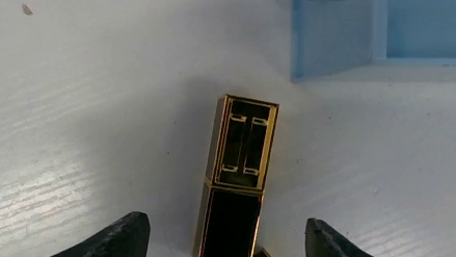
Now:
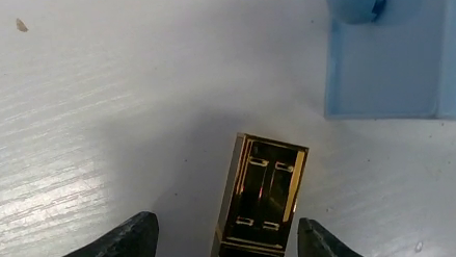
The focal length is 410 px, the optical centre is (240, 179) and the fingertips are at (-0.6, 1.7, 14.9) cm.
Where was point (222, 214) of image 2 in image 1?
[209, 166]
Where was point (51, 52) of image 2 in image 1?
[54, 33]
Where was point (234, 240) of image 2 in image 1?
[221, 184]
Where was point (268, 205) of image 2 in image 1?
[247, 154]
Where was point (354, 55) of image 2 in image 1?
[312, 26]
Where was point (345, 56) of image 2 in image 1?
[305, 28]
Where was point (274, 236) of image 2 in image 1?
[254, 180]
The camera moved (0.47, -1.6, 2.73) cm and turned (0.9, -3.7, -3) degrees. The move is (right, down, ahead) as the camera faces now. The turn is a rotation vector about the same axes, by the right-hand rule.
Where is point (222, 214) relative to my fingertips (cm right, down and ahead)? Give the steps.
In image 1: (209, 166)
Lens distortion: small
Corrected for the turn = (209, 166) rotated by (-0.9, 3.7, 3) degrees = (236, 172)
Disparity in y = 172 - 214 = -42 px
Pixels from centre = 172 - 179 = -7 px
Depth = (focal length × move down - pixels from centre × move ahead) / disparity = (410 × (-1.6) - (-7) × 2.73) / (-42) = (-656 - (-19.11)) / (-42) = -636.89 / (-42) = 15.2 cm
Right of the camera = (x - centre x) × depth / focal length = (222 - 240) × 15.2 / 410 = -0.7 cm
Down from the camera = (y - centre y) × depth / focal length = (214 - 179) × 15.2 / 410 = 1.3 cm
Offset = (right, down, depth) - fingertips = (-0.7, 1.3, 15.2) - (-0.6, 1.7, 14.9) = (-0.1, -0.4, 0.3) cm
Between the fingers? yes
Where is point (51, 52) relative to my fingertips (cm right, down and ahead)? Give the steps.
In image 1: (54, 33)
Lens distortion: small
Corrected for the turn = (54, 33) rotated by (-0.9, 3.7, 3) degrees = (93, 35)
Disparity in x = 93 - 51 = 42 px
Pixels from centre = 93 - 240 = -147 px
Depth = (focal length × move right - pixels from centre × move ahead) / disparity = (410 × 0.47 - (-147) × 2.73) / 42 = (192.7 - (-401.31)) / 42 = 594.01 / 42 = 14.1 cm
Right of the camera = (x - centre x) × depth / focal length = (51 - 240) × 14.1 / 410 = -6.5 cm
Down from the camera = (y - centre y) × depth / focal length = (52 - 179) × 14.1 / 410 = -4.4 cm
Offset = (right, down, depth) - fingertips = (-6.5, -4.4, 14.1) - (-0.6, 1.7, 14.9) = (-5.9, -6.1, -0.8) cm
Between the fingers? no
